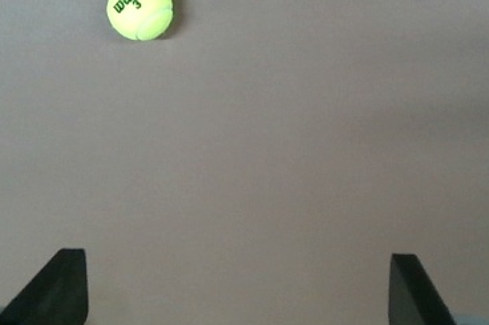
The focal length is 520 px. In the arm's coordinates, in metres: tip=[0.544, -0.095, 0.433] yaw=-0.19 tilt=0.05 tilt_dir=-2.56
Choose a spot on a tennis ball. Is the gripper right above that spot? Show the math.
Tennis ball: pixel (138, 1)
Spot straight below the gripper: (277, 94)
Error right in the picture ≈ -0.139 m
Error up in the picture ≈ 0.106 m
Picture right, in the arm's axes = (cos(yaw), sin(yaw)) = (cos(-0.19), sin(-0.19)) = (0.982, -0.189)
Picture up, in the arm's axes = (-sin(yaw), cos(yaw)) = (0.189, 0.982)
Move = error right × picture right + error up × picture up = -0.139 × (0.982, -0.189) + 0.106 × (0.189, 0.982) = (-0.116, 0.130) m
Target = tip + move = (0.544, -0.095) + (-0.116, 0.130) = (0.428, 0.035) m
Distance to move = √((-0.116)² + 0.130²) = 0.174 m
Lined up (within 0.02 m)? 0.174 ≥ 0.02, so no
